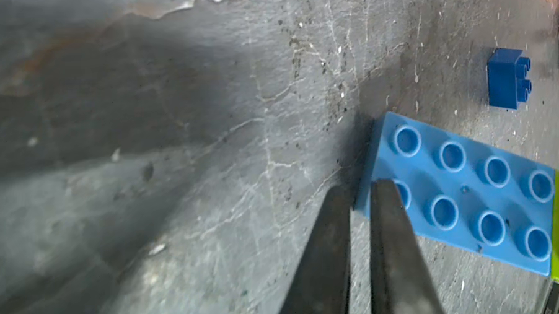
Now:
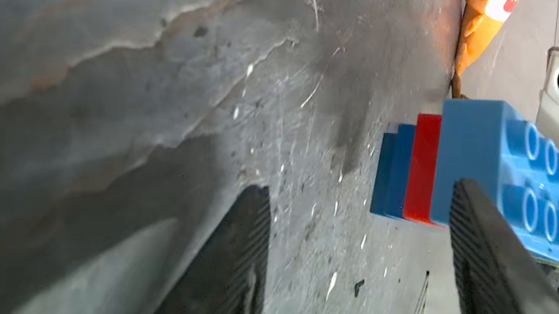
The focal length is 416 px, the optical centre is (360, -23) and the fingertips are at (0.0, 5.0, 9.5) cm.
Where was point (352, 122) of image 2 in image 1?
[420, 28]
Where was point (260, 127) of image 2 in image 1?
[305, 5]
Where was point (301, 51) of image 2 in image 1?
out of view
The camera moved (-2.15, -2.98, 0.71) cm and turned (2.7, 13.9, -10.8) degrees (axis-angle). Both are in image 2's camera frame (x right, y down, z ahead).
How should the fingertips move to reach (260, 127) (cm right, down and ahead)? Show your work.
Match in image 1: (305, 5)
Lens distortion: small
Without the rotation = (305, 5) rotated by (-2.7, -13.9, 10.8) degrees = (190, 6)
Disparity in y = 6 - 127 = -121 px
Pixels from centre = 6 - (-23) = 29 px
Depth = (focal length × move down - pixels from centre × move ahead) / disparity = (416 × (-2.98) - 29 × 0.71) / (-121) = (-1239.68 - 20.59) / (-121) = -1260.27 / (-121) = 10.4 cm
Right of the camera ≈ -2.5 cm
Down from the camera ≈ 3.5 cm
From the fingertips = (right, down, depth) - fingertips = (-2.5, 3.5, 10.4) - (0.0, 5.0, 9.5) = (-2.5, -1.5, 0.9) cm
If I closed now, would that point be between the fingertips? maybe
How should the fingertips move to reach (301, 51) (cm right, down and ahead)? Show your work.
Match in image 1: out of view, so can't triangulate
Estimated depth ≈ 12.9 cm
Right of the camera ≈ -1.8 cm
Down from the camera ≈ 2.1 cm
From the fingertips = (right, down, depth) - fingertips = (-1.8, 2.1, 12.9) - (0.0, 5.0, 9.5) = (-1.8, -2.9, 3.4) cm
If I closed now, would that point be between the fingertips? no
